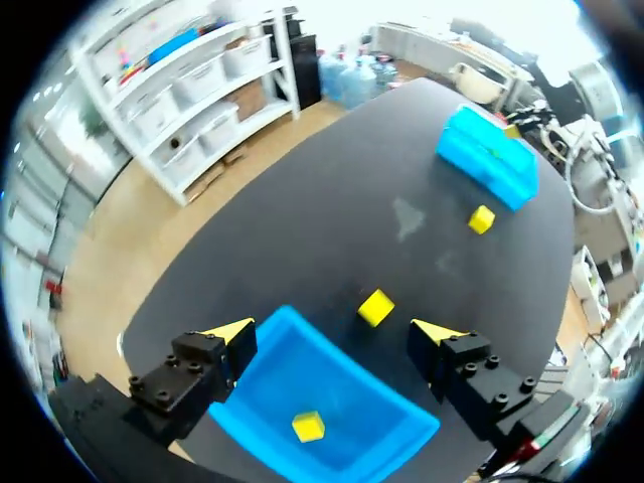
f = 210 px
I need to know which is nearer the camera, the bin at [342, 393] or point [274, 219]. Tell me briefly.
The bin at [342, 393], I think.
I need to know which is nearer the camera, point [422, 266] or point [345, 393]. Tell me briefly.
Point [345, 393], I think.
I need to know which is nearer the camera, point [227, 150] or point [484, 329]. Tell me briefly.
Point [484, 329], I think.
I need to know which is nearer the camera, point [344, 303] or point [457, 85]. Tell me briefly.
Point [344, 303], I think.
